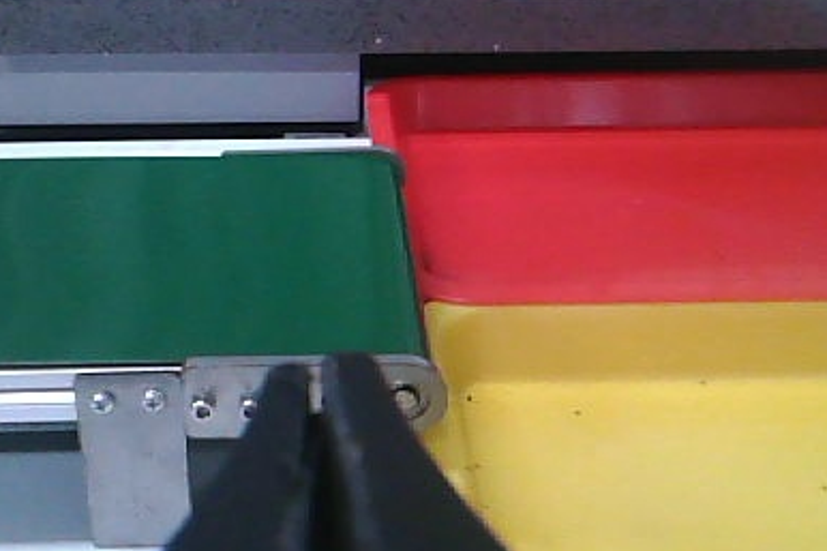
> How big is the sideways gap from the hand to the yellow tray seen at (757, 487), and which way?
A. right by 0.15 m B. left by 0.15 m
A
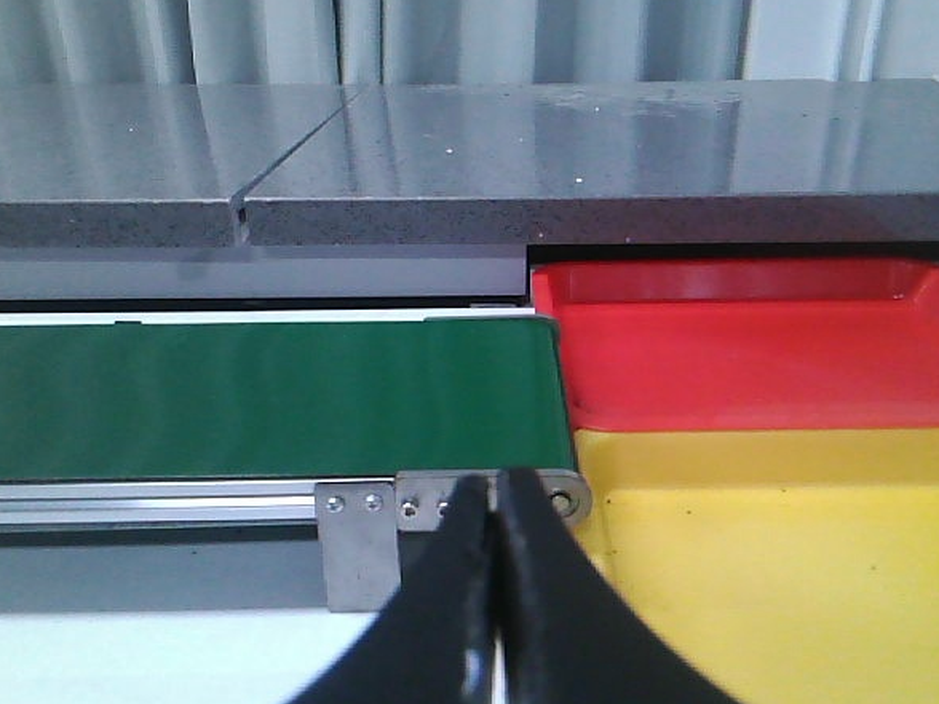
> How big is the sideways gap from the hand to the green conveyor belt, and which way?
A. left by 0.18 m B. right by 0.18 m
A
